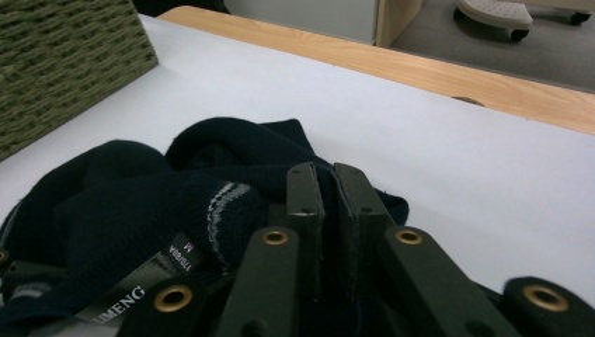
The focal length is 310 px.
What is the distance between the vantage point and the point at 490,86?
342 millimetres

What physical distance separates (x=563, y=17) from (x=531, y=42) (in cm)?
32.7

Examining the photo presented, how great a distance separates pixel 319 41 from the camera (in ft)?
1.46

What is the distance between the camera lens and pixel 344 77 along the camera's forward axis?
13.45 inches

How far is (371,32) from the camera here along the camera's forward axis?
1.42 metres

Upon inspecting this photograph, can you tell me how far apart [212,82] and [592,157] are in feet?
1.21

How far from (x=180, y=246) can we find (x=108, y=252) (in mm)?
22

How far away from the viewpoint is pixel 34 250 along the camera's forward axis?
6.87 inches

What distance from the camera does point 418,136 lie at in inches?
10.68

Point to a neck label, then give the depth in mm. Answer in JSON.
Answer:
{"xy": [178, 260], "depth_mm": 102}

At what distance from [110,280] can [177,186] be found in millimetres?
38

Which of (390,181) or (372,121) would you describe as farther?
(372,121)

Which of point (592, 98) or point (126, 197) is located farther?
point (592, 98)

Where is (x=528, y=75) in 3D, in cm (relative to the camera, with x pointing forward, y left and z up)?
(129.5, -99.0, 39.8)

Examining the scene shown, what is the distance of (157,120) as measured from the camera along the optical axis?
326mm

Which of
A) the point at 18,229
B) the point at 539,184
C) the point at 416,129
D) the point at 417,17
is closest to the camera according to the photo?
the point at 18,229

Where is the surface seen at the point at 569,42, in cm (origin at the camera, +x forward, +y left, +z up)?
(141.5, -126.9, 58.4)

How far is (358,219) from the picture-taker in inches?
3.08
